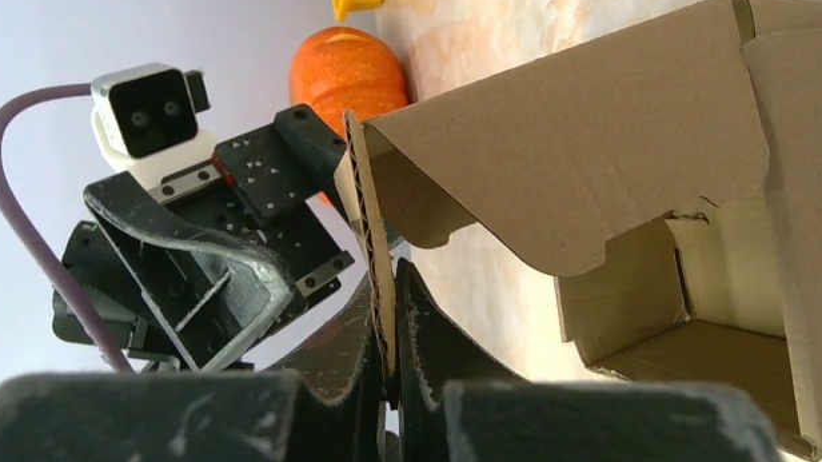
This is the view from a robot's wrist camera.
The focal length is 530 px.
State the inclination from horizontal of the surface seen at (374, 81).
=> About 75 deg.
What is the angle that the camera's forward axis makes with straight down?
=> About 76 deg.
